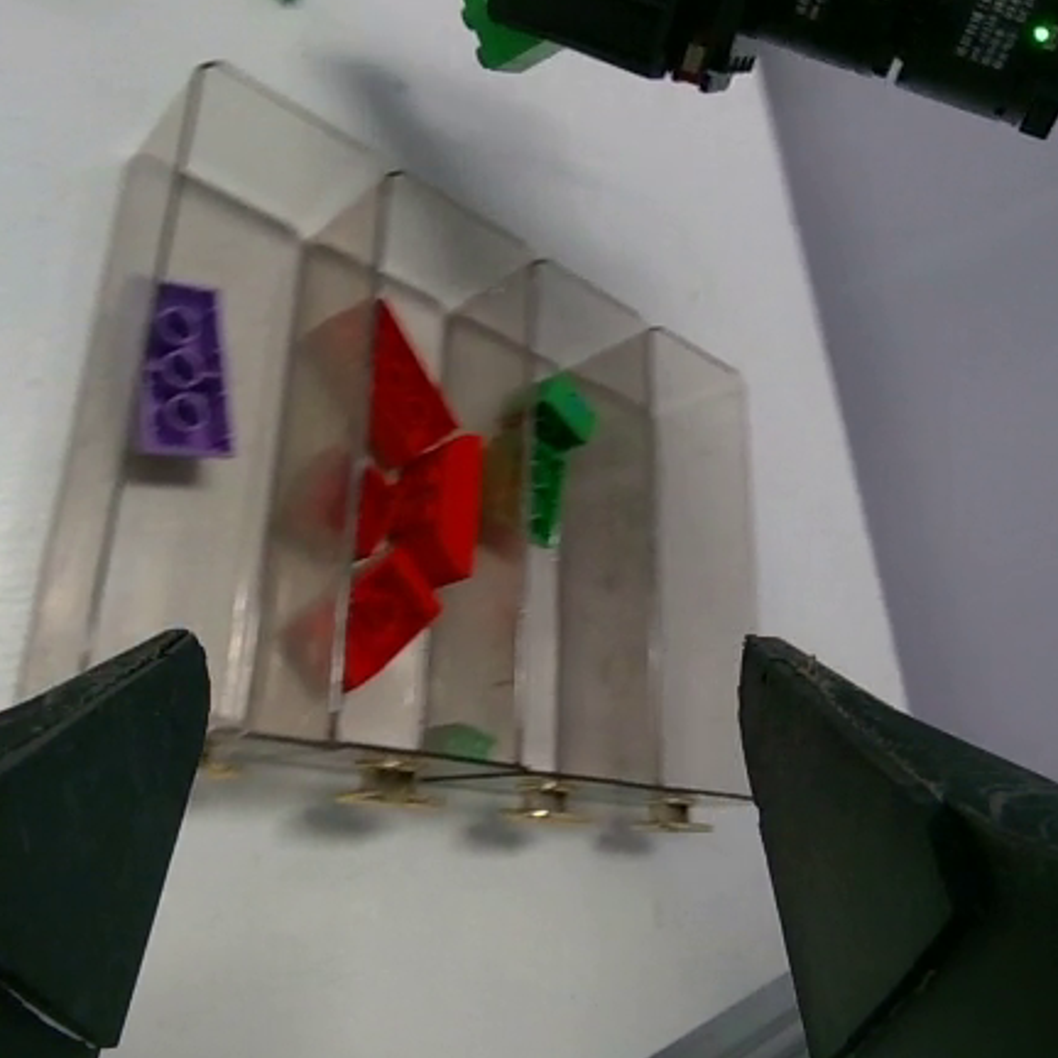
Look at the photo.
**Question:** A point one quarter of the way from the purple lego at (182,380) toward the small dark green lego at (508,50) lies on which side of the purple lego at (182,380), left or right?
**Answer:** right

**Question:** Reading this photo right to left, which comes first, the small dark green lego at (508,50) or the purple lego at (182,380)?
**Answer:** the small dark green lego

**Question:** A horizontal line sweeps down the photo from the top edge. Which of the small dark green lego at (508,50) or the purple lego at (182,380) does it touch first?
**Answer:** the small dark green lego

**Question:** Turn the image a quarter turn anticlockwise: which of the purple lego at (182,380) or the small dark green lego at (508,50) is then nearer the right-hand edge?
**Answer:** the purple lego

